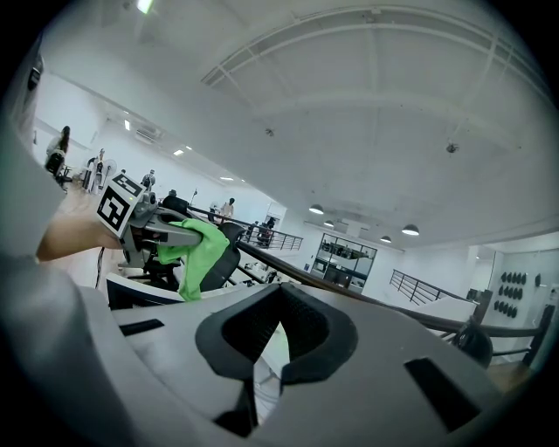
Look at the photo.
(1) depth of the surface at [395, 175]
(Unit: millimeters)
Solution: 2846 mm
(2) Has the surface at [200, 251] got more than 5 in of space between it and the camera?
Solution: yes
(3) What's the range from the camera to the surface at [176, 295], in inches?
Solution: 10.4 in
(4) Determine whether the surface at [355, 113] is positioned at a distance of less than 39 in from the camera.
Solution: no
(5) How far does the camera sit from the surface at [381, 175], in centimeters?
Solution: 310.3 cm
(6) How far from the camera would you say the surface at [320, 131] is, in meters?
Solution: 2.516 m
